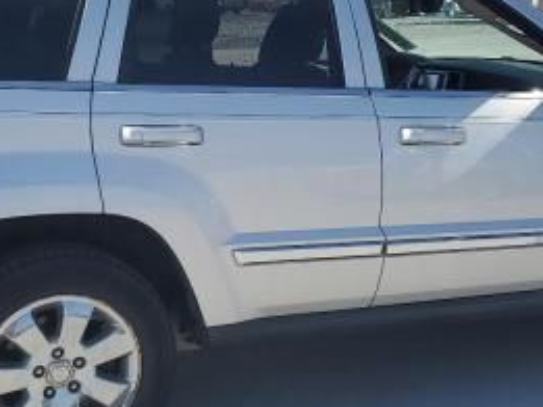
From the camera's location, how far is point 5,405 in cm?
367

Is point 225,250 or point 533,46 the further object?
point 533,46

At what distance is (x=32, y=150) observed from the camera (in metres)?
3.53

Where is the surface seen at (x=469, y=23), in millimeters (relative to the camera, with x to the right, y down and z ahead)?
(921, -839, 5084)

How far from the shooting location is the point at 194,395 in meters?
4.61

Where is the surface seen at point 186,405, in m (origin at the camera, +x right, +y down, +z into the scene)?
(-0.35, 0.83, 4.50)

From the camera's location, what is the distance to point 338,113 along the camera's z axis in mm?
3968

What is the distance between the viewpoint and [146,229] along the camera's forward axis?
3753 millimetres

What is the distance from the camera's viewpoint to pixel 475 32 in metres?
5.36

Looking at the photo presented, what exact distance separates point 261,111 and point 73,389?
1.15 m

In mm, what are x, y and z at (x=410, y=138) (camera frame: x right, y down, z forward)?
(519, -244, 4069)

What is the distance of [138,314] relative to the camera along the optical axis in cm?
375

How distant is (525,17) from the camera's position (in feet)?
14.7

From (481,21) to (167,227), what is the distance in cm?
183

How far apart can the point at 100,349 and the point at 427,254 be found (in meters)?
1.29

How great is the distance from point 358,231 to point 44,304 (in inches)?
46.1

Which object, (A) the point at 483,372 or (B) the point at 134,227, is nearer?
(B) the point at 134,227

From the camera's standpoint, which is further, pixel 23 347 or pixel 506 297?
pixel 506 297

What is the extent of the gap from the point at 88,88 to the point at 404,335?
2.38 metres

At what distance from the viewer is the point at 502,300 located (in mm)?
4450

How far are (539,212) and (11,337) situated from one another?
83.3 inches
